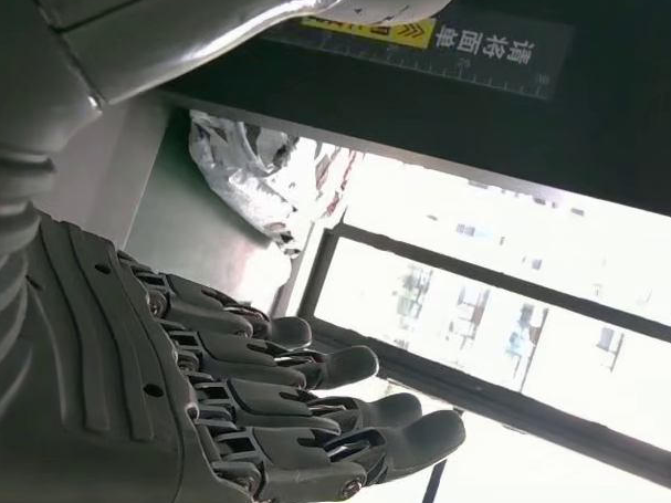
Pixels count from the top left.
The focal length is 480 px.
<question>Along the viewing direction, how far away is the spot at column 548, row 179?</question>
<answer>Roughly 29.1 centimetres from the viewpoint.</answer>
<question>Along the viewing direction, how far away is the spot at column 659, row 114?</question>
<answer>Roughly 27.7 centimetres from the viewpoint.</answer>
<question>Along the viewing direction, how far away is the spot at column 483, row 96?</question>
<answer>Roughly 30.9 centimetres from the viewpoint.</answer>
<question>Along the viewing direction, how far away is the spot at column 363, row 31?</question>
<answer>Roughly 34.0 centimetres from the viewpoint.</answer>
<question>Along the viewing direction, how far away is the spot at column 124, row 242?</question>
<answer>Roughly 43.7 centimetres from the viewpoint.</answer>
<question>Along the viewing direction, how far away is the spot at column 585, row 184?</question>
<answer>Roughly 28.4 centimetres from the viewpoint.</answer>
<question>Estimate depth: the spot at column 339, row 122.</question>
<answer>That's 33.7 centimetres.</answer>
